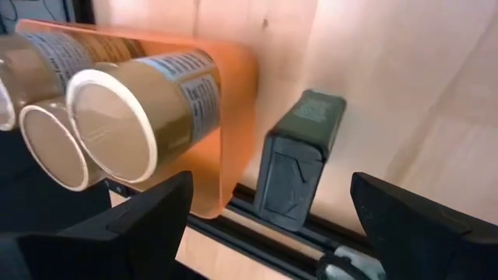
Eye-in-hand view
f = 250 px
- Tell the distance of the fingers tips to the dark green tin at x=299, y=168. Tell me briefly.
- From the end effector fingertips to the dark green tin at x=299, y=168 it is 0.020 meters.
